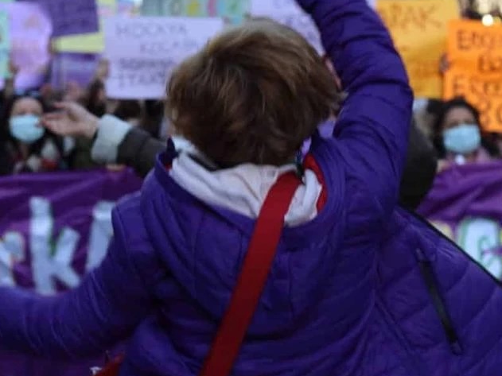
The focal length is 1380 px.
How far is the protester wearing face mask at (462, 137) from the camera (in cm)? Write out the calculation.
Edges: (456, 98), (469, 164)
Actual size ≈ 33.1 cm
Size in the image = √((469 - 456)² + (164 - 98)²) = 67 px
Depth = focal length · actual size / size in the image = 1380 · 33.1 / 67 = 681.8 cm
